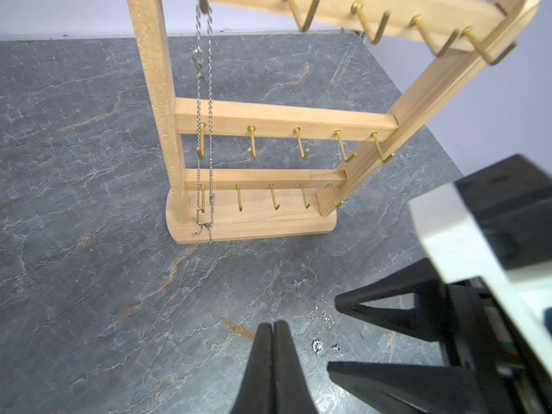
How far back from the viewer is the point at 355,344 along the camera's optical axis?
31.4 centimetres

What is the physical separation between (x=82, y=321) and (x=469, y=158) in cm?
74.3

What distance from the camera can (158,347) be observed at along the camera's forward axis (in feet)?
0.84

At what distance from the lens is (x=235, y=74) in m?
0.47

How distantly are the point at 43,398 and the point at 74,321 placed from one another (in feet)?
0.21

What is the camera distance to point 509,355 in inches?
4.40

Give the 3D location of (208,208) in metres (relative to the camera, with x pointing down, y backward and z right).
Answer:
(0.002, -0.319, -0.095)

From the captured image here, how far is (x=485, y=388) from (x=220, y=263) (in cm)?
26.3

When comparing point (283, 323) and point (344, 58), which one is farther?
point (344, 58)

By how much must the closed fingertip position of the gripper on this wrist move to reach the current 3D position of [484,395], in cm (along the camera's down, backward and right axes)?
(2.5, -0.6, 9.1)

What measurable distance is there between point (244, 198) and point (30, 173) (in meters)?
0.28

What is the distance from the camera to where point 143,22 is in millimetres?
107

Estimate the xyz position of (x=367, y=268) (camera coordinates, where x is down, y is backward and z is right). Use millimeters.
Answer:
(89, -366, 141)

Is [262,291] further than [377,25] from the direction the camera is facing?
Yes

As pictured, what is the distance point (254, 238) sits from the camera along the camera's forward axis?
33.5cm

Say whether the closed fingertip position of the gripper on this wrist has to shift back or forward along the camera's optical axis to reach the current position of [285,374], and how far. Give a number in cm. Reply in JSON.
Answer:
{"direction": "back", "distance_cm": 2.8}

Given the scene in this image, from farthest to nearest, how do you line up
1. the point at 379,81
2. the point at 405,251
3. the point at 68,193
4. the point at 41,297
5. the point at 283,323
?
the point at 379,81, the point at 405,251, the point at 68,193, the point at 41,297, the point at 283,323

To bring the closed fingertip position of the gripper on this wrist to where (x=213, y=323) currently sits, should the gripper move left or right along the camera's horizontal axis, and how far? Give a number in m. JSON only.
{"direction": "left", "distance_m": 0.072}

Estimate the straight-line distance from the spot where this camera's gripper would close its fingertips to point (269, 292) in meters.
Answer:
0.22

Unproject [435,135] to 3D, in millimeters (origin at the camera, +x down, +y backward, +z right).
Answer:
(-160, -573, 382)

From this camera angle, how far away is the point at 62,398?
21.9cm

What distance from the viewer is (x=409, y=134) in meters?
0.23

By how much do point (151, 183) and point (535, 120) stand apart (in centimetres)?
68.9

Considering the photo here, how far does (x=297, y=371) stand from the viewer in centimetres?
7.0

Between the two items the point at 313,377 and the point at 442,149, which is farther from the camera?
the point at 442,149

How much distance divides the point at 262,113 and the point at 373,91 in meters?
0.49

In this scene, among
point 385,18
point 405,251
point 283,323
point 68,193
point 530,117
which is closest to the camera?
point 283,323
